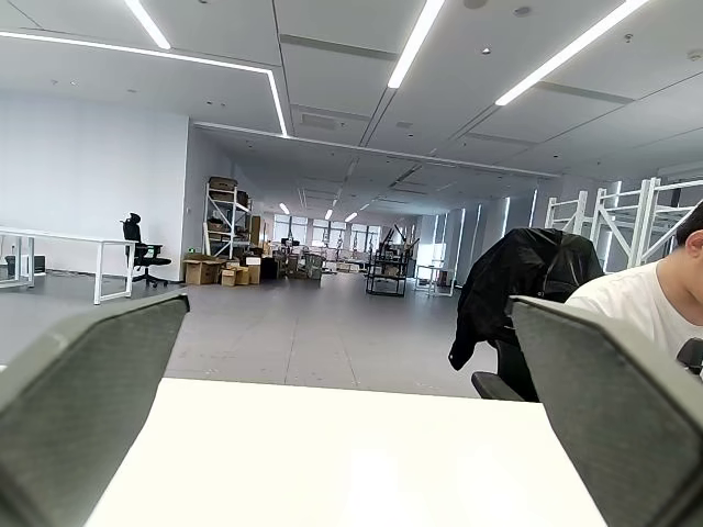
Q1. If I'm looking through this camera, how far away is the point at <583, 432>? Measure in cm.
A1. 7 cm.

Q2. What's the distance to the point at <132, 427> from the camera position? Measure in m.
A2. 0.07 m.

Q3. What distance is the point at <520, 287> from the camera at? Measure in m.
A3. 1.09 m.

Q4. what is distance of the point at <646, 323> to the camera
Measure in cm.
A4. 67 cm.

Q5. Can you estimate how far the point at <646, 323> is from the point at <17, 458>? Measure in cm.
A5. 89 cm.

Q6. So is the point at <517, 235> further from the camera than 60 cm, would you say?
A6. Yep.

